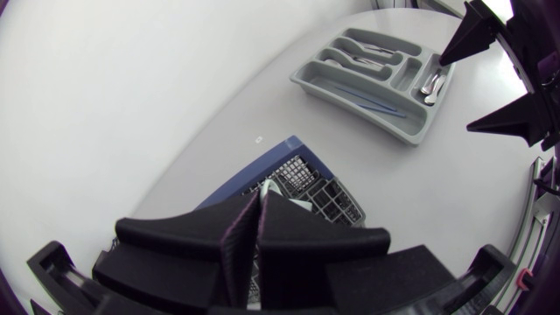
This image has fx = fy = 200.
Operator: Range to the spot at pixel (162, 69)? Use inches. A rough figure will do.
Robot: It's about 21 in away.
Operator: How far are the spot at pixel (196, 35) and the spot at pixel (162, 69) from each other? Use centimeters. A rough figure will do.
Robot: It's about 16 cm.
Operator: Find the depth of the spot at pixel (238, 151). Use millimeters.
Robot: Estimated at 529 mm.
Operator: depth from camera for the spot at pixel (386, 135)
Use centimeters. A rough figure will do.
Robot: Roughly 34 cm from the viewpoint.
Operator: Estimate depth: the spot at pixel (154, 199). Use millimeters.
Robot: It's 618 mm away.
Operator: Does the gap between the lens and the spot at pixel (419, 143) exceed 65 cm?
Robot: No.
